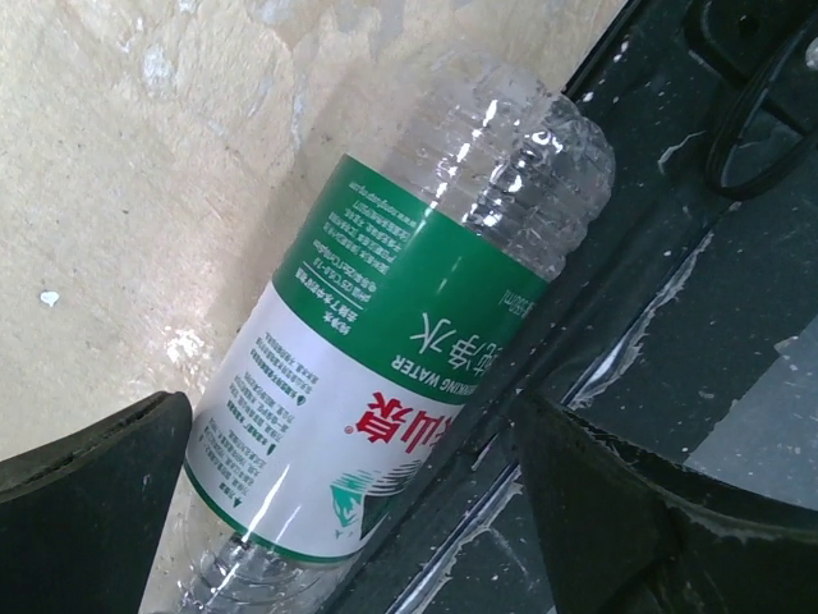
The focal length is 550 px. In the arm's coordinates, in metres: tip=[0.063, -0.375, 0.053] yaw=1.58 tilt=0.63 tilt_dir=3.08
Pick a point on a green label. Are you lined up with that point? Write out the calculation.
Green label: pixel (412, 294)
Where the gripper would land, going straight down: (349, 401)
Gap right in the picture ≈ 0.013 m
Gap up in the picture ≈ 0.033 m
Picture right, in the arm's axes = (cos(yaw), sin(yaw)) = (cos(1.58), sin(1.58)) = (-0.009, 1.000)
Picture up, in the arm's axes = (-sin(yaw), cos(yaw)) = (-1.000, -0.009)
Move = gap right × picture right + gap up × picture up = 0.013 × (-0.009, 1.000) + 0.033 × (-1.000, -0.009) = (-0.033, 0.013) m
Target = tip + move = (0.063, -0.375) + (-0.033, 0.013) = (0.030, -0.362) m
Length of the move = √((-0.033)² + 0.013²) = 0.035 m
Lined up (within 0.02 m)? 0.035 ≥ 0.02, so no
